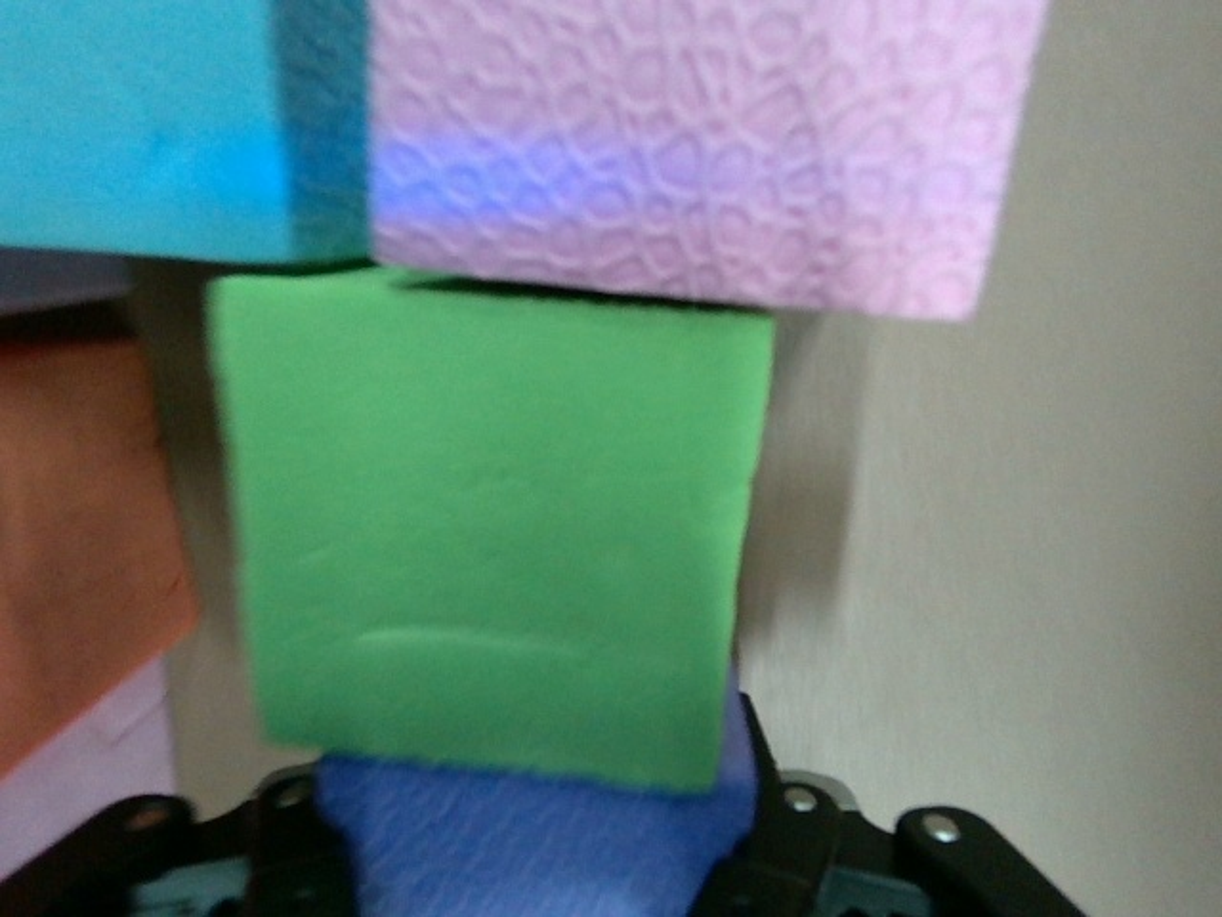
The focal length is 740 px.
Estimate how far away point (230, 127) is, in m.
0.07
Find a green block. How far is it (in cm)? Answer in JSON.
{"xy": [487, 516], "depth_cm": 8.1}
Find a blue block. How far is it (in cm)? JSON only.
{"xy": [134, 115], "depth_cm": 7.3}
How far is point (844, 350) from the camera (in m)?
0.13
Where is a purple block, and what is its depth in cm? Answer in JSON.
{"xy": [535, 843], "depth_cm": 9.1}
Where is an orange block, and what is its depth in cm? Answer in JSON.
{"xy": [77, 516], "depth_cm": 12.7}
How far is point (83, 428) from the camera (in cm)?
12.8
